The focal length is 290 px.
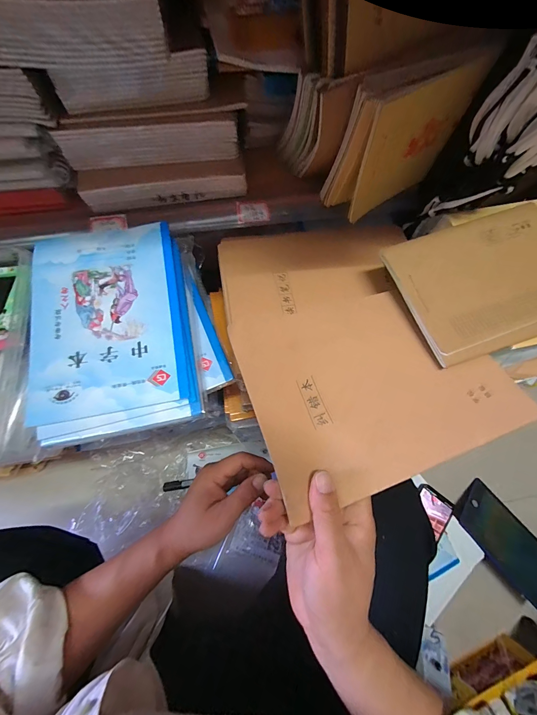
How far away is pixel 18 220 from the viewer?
341mm

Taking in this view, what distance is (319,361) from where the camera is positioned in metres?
0.293

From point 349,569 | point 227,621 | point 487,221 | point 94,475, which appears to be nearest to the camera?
point 349,569

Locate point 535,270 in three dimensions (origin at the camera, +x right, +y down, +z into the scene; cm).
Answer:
(28.6, -9.3, 31.2)

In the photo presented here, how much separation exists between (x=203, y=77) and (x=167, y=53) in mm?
39

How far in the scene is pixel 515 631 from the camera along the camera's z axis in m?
0.586

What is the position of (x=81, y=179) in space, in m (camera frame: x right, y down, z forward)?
(-0.208, -0.198, 0.324)

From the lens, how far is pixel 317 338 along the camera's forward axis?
1.011 feet

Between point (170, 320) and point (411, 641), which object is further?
point (411, 641)

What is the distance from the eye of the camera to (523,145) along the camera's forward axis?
0.868 feet

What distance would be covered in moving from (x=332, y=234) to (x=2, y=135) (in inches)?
14.86

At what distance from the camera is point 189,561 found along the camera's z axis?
1.965 ft

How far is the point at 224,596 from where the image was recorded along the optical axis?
1.891 ft

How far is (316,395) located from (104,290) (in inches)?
9.42

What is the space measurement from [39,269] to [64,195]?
10.4 centimetres

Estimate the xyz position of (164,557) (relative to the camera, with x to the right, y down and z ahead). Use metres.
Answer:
(-0.105, 0.202, 0.293)

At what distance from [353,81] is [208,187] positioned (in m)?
0.171

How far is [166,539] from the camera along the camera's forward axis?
11.81 inches

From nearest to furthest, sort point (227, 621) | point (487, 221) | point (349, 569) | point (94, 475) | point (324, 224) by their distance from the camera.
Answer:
1. point (349, 569)
2. point (487, 221)
3. point (324, 224)
4. point (227, 621)
5. point (94, 475)

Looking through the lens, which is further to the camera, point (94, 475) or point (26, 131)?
point (94, 475)

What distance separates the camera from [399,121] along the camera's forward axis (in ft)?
0.876

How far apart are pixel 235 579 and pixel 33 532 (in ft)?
1.256

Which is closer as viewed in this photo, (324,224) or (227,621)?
(324,224)
